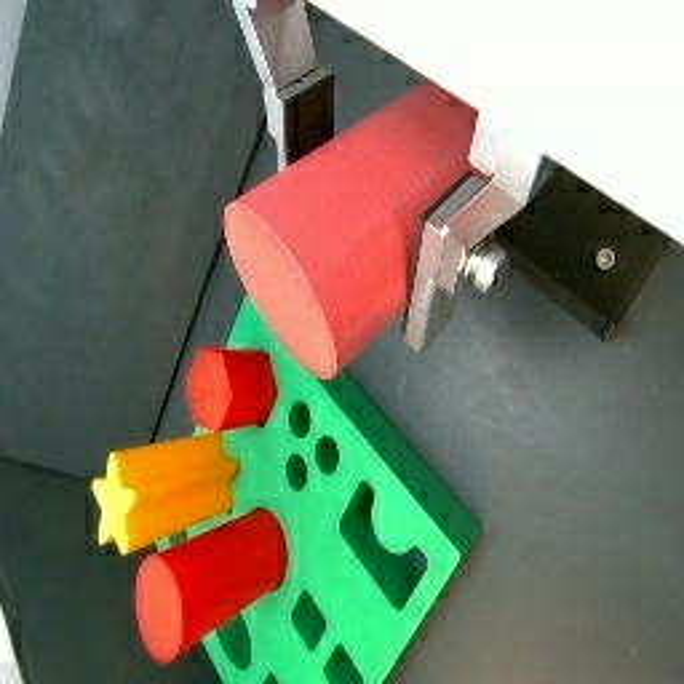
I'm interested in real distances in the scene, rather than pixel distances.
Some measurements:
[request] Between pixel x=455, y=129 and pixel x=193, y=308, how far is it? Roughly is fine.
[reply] The vector from pixel x=193, y=308 to pixel x=455, y=129 has a length of 38cm.
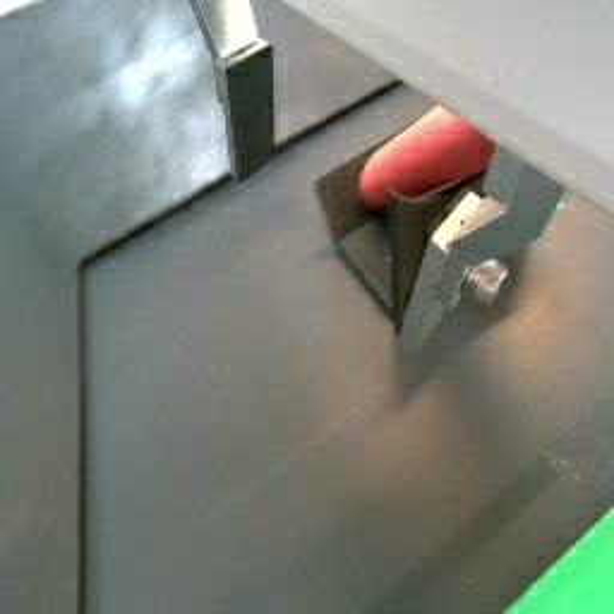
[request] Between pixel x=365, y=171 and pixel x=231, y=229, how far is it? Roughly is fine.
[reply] The vector from pixel x=231, y=229 to pixel x=365, y=171 has a length of 13cm.
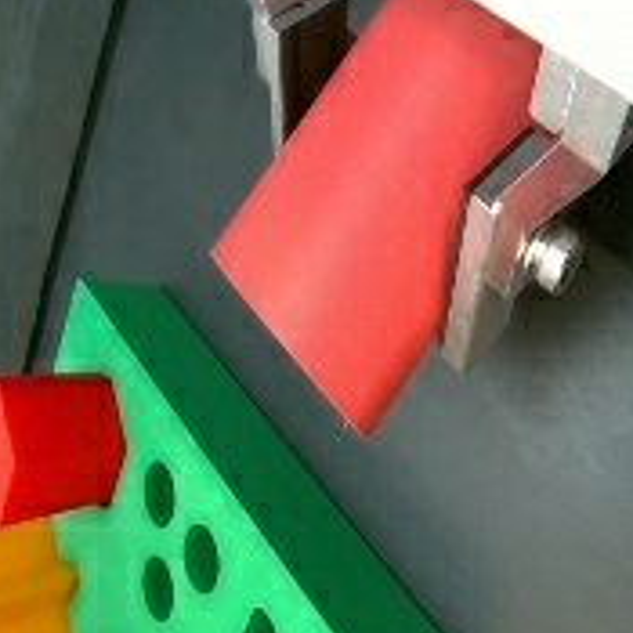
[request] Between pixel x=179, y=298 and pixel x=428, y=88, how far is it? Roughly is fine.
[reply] The vector from pixel x=428, y=88 to pixel x=179, y=298 has a length of 22cm.
